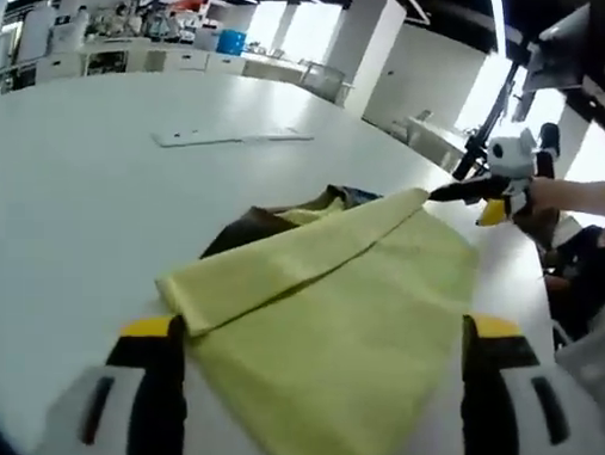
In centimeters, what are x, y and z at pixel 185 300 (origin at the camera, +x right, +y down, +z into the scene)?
(-7.1, 4.5, 13.7)

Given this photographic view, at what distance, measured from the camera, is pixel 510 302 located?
0.829 ft

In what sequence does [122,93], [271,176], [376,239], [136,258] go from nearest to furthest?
1. [136,258]
2. [376,239]
3. [271,176]
4. [122,93]

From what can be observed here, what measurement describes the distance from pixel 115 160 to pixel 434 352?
37.6 cm

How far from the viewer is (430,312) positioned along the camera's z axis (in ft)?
0.659

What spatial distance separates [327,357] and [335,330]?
2.3 cm

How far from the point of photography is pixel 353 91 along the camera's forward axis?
391.5cm

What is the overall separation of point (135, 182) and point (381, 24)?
4.728 metres

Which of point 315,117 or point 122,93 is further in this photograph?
point 315,117

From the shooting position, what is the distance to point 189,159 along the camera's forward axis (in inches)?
10.99

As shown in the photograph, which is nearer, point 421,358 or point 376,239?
point 421,358

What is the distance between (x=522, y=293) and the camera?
0.281 meters

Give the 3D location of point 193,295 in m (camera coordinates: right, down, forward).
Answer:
(-0.067, 0.042, 0.142)

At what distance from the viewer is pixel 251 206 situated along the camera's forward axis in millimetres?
248

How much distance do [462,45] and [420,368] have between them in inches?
218.44

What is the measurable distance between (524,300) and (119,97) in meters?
0.845

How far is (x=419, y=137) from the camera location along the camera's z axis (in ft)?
6.929

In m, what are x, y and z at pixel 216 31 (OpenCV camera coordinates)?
(-0.960, -2.026, 1.941)

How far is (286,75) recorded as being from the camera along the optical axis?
9.278 ft

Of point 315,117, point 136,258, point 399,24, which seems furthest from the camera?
point 399,24

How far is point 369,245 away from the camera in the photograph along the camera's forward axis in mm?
251

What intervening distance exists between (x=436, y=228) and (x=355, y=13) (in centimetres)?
487.2
